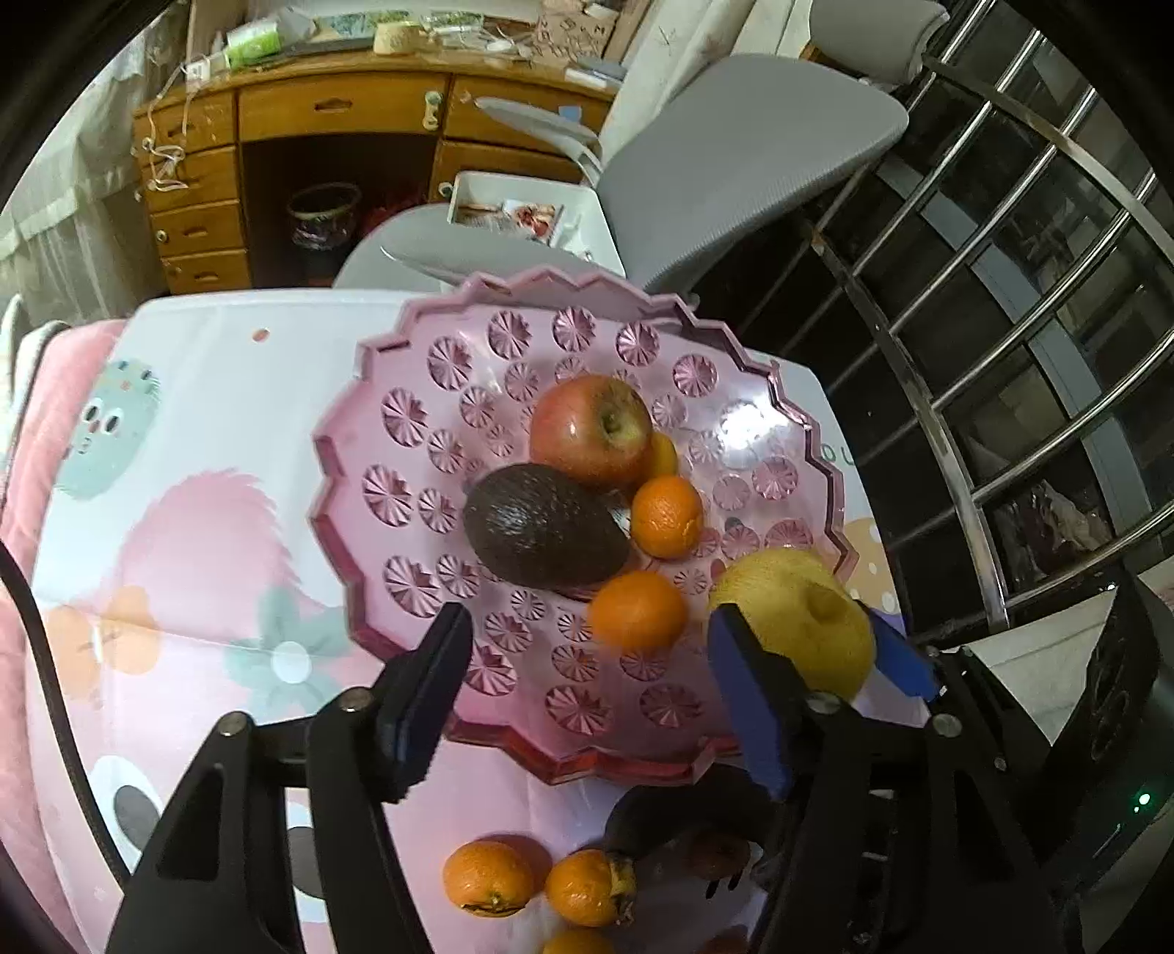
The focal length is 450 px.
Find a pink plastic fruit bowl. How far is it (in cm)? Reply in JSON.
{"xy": [412, 470], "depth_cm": 20.2}
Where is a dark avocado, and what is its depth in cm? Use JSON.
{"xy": [544, 525], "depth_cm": 19.0}
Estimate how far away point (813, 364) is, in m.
0.58
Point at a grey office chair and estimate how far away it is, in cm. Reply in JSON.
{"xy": [734, 155], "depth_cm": 38.4}
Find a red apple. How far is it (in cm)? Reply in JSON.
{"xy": [591, 430], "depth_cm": 21.5}
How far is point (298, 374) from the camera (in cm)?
24.2
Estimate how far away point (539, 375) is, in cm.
26.5
